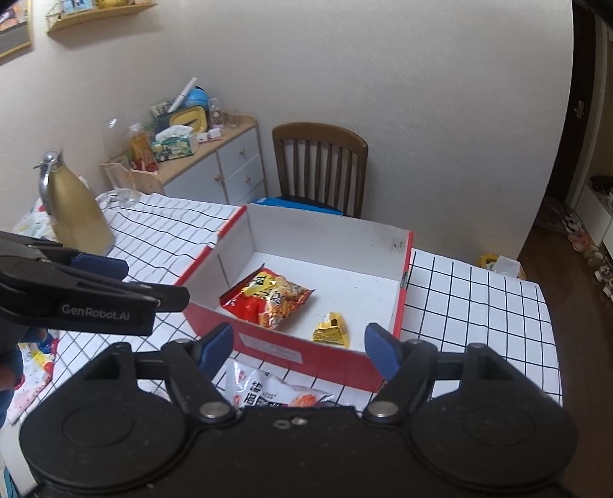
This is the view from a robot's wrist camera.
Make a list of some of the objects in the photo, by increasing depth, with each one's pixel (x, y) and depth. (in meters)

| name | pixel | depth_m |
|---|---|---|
| white snack packet | [246, 385] | 0.312 |
| small gold snack packet | [333, 330] | 0.368 |
| red snack bag | [267, 298] | 0.393 |
| red cardboard box | [357, 269] | 0.479 |
| gold thermal jug | [78, 222] | 0.496 |
| clear drinking glass | [121, 177] | 0.725 |
| tissue pack | [176, 142] | 0.873 |
| white wooden cabinet | [229, 170] | 1.074 |
| yellow plastic container | [485, 259] | 1.102 |
| clear drinking glass | [233, 117] | 1.133 |
| brown wooden chair | [325, 164] | 1.168 |

